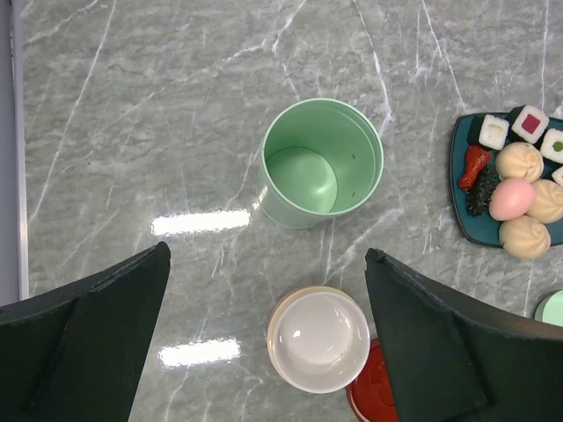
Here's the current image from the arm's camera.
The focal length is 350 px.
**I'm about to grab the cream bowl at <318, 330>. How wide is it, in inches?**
4.6

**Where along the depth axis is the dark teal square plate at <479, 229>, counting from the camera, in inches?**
17.7

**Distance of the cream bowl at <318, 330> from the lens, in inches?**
16.4

